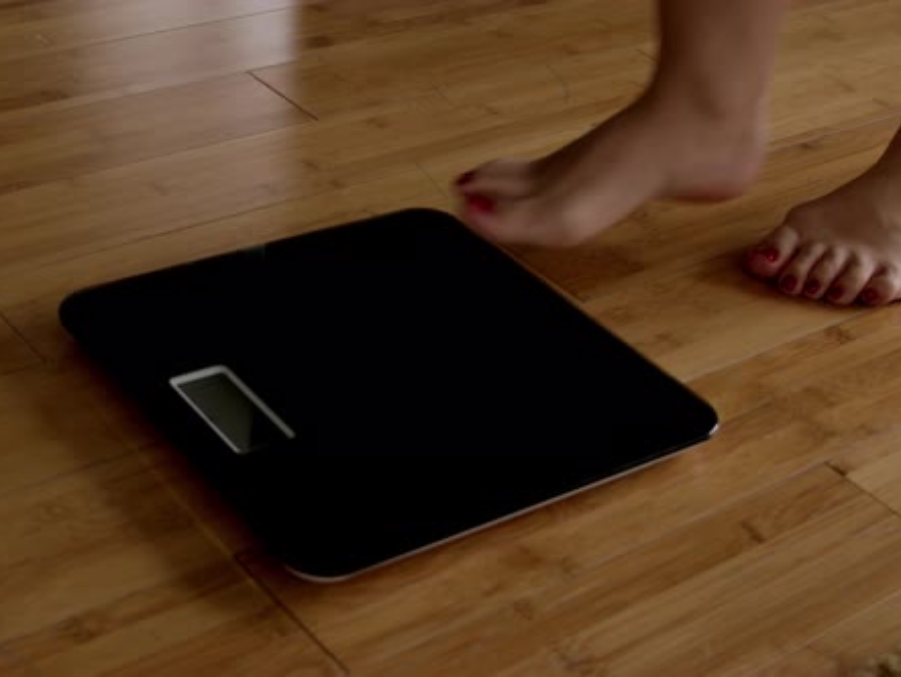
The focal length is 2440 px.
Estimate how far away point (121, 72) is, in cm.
194.8
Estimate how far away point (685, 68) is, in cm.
159.7
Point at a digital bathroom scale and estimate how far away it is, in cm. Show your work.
Location: (380, 388)
Opposite edges: (80, 345), (716, 425)
Size in pixels = sqrt((716 - 80)**2 + (425 - 345)**2) = 641 px
Actual size ~ 39.0 cm
Distance = focal length * actual size / size in pixels = 2440 * 39.0 / 641 = 148.5 cm
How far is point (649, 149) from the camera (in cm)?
161.5
